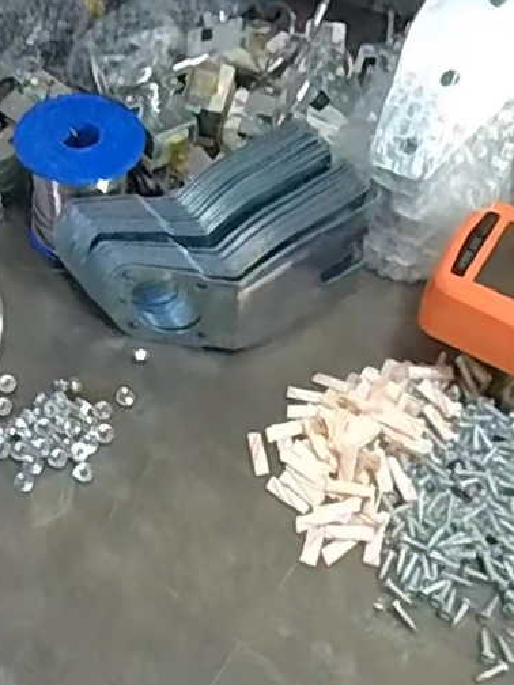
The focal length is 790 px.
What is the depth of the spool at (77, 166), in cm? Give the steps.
Edge pixels: (56, 96), (56, 260)
Actual size ≈ 8.6 cm
Size in pixels = 260 − 96 = 164 px
Depth = focal length × actual size ÷ size in pixels = 790 × 8.6 ÷ 164 = 41.4 cm
